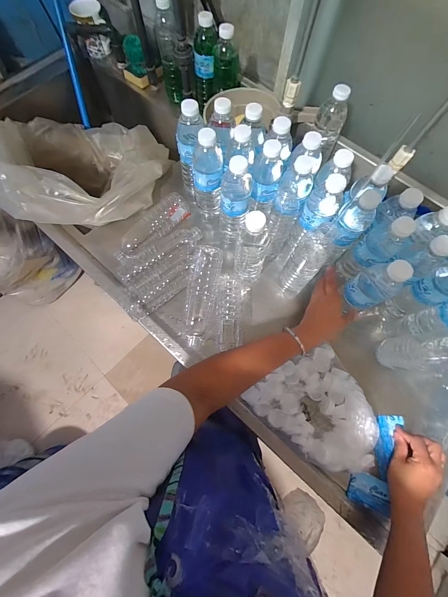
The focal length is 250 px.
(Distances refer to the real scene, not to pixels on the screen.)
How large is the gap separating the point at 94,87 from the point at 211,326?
99.4 centimetres

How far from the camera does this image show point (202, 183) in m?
0.505

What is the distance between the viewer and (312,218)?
474 millimetres

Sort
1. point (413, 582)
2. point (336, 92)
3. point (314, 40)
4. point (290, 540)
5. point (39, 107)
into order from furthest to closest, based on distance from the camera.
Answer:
point (39, 107) > point (314, 40) > point (336, 92) > point (413, 582) > point (290, 540)

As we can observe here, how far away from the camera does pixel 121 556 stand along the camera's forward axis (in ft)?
0.498

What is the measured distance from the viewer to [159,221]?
576mm

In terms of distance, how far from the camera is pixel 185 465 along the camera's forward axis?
0.868 feet

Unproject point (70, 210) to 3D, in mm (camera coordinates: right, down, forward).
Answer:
(-326, -188, 521)

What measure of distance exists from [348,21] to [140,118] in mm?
674

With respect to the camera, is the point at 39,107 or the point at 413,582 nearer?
the point at 413,582

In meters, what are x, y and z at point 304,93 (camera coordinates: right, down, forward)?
(0.201, -0.511, 0.612)

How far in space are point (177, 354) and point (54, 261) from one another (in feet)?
3.545

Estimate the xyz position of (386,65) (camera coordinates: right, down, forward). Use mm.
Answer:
(432, -621, 656)

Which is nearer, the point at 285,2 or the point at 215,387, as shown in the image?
the point at 215,387

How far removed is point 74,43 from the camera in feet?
2.516

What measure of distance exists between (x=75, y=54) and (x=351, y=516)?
4.649 ft

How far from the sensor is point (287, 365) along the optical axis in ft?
1.626

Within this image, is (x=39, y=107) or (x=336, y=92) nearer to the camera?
(x=336, y=92)

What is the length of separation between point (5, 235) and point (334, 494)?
136.4 centimetres

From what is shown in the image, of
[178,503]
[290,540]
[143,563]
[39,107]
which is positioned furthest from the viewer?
[39,107]

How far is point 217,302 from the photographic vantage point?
20.34 inches

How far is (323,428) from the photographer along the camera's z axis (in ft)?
1.524

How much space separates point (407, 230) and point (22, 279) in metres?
1.461
